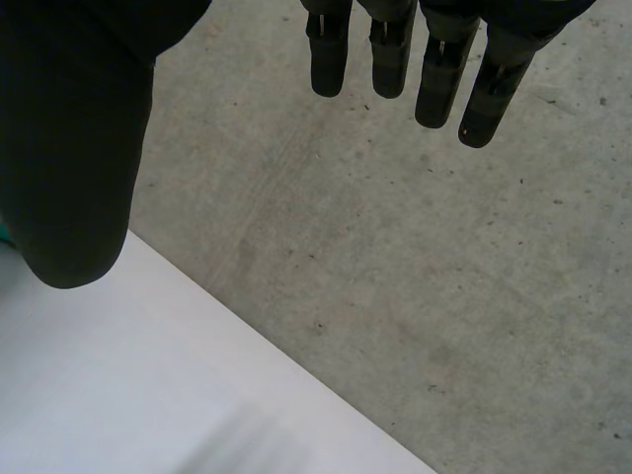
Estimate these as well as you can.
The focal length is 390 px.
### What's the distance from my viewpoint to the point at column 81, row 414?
about 13.4 in

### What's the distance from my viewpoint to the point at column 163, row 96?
about 29.5 in

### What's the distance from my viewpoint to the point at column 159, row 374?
about 17.3 in

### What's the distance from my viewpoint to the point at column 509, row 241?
about 22.9 in

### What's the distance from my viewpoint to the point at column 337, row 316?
about 25.7 in

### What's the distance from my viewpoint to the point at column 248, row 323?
about 27.5 in

